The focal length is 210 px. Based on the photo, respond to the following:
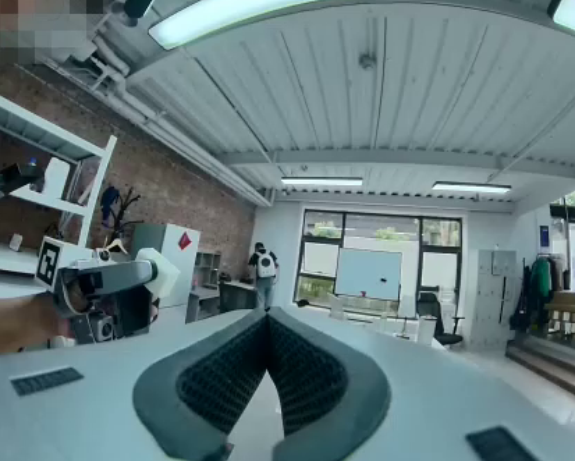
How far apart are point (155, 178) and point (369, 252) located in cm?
381.4

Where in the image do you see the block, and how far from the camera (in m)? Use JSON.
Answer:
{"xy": [162, 272], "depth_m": 0.212}

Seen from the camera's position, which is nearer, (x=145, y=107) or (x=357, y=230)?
(x=145, y=107)

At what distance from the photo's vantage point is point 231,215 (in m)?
4.11

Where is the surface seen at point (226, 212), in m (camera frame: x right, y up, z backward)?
(-1.174, 0.338, -3.889)

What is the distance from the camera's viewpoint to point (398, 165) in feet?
8.27

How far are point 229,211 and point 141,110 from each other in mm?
2593

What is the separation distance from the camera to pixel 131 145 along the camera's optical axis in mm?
1850

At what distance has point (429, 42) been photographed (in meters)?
1.01

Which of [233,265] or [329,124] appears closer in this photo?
[329,124]

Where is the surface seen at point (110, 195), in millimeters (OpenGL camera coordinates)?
(-1499, 266, -1406)

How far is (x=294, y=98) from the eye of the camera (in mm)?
1858

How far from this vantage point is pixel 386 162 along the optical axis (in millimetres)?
2522

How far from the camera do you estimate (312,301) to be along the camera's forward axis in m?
4.79

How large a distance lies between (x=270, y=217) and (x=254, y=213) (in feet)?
1.40

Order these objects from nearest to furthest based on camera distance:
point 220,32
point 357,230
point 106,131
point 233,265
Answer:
point 220,32
point 106,131
point 233,265
point 357,230

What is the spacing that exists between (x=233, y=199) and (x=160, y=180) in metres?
1.82

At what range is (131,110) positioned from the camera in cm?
150.9
